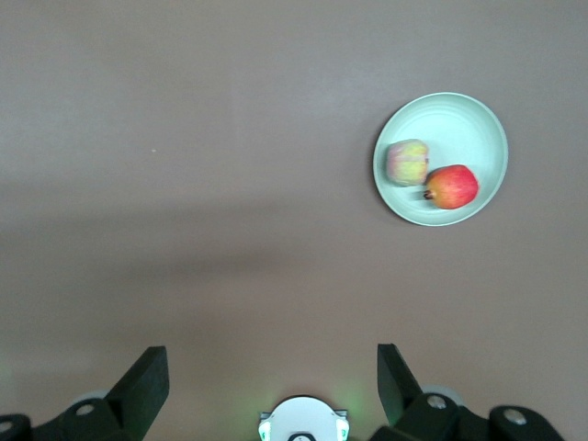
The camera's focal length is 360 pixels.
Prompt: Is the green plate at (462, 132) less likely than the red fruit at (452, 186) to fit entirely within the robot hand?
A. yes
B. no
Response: A

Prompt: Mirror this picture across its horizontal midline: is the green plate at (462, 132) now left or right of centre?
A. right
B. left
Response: A

